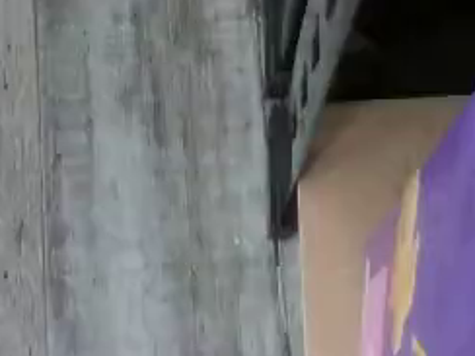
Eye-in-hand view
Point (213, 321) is 0.0 cm above the floor.
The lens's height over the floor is 43.3 cm.
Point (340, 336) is 7.3 cm above the floor.
